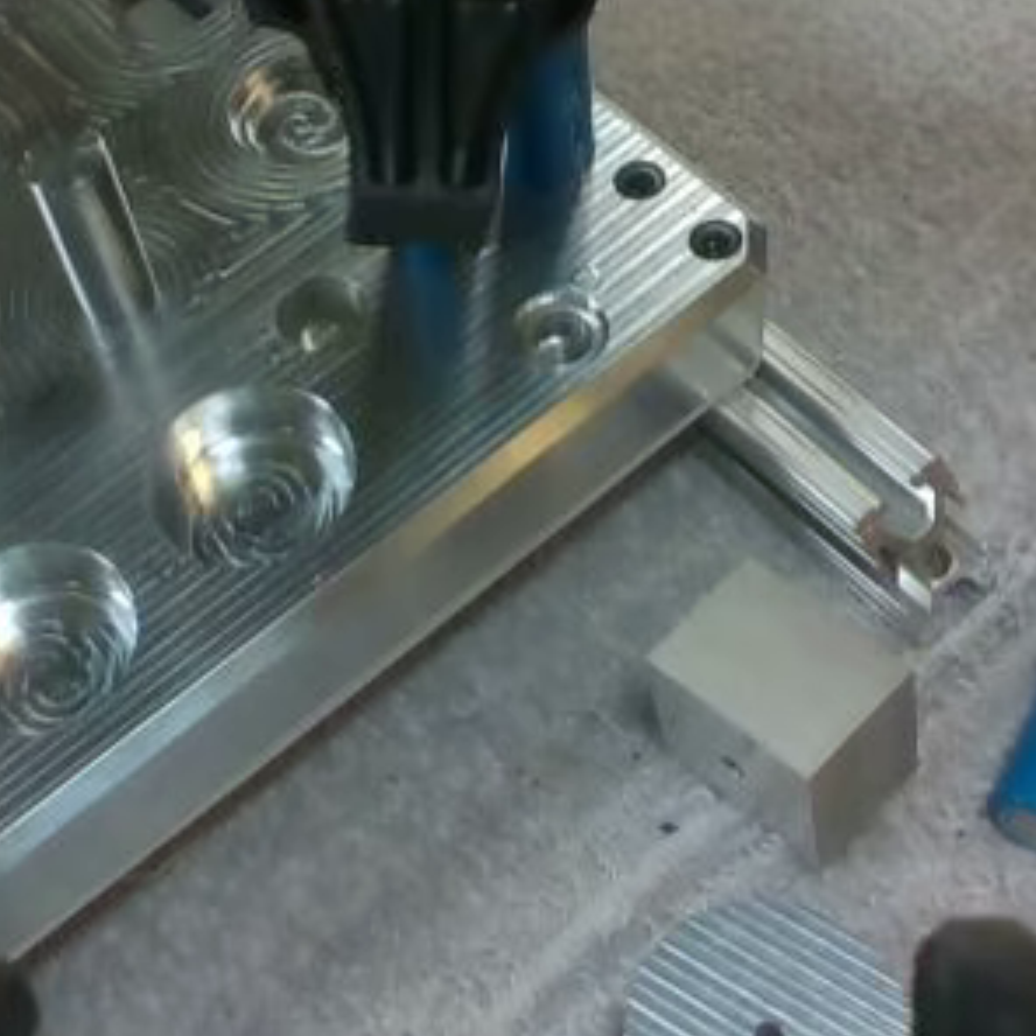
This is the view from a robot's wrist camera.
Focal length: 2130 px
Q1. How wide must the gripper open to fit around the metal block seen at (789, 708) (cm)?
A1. 5.2 cm.

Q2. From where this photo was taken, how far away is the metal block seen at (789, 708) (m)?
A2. 0.386 m.

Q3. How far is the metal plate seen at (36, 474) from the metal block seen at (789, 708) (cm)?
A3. 15.0 cm.

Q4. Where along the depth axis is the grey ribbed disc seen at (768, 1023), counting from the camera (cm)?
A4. 36.7 cm.

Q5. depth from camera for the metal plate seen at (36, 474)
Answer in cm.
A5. 41.4 cm.

